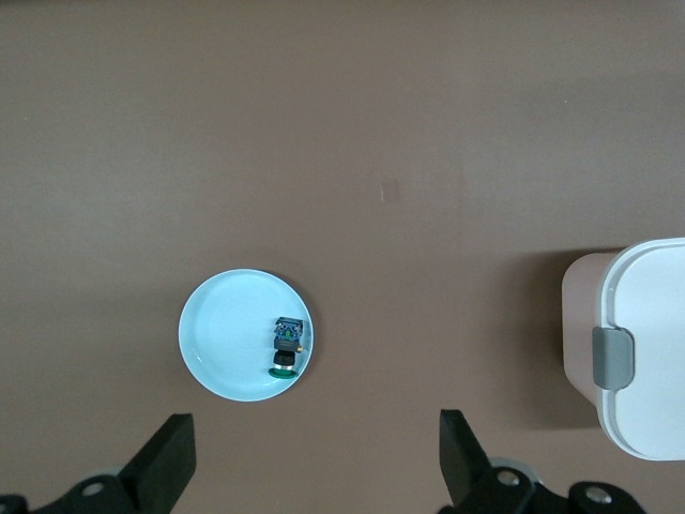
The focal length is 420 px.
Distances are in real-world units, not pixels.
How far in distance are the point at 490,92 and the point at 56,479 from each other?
2.706ft

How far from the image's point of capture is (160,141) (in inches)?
22.19

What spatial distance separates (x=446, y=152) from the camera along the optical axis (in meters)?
0.56

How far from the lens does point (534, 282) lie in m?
0.57

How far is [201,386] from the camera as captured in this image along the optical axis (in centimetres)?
58.9

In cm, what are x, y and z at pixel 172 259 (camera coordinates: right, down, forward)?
(-24.1, -0.3, 57.6)

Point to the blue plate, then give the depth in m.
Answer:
(219,332), 0.580 m

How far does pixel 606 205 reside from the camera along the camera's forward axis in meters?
0.56

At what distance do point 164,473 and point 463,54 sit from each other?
58.6 centimetres

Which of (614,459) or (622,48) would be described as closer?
(622,48)

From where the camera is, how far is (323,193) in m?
0.57

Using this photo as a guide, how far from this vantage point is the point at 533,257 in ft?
1.87

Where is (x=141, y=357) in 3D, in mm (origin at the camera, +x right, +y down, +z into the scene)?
(-290, 136, 587)

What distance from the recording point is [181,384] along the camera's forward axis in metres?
0.59

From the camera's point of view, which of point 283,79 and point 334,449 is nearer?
point 283,79

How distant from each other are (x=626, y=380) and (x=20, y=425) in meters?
0.79

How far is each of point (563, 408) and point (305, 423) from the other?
368mm
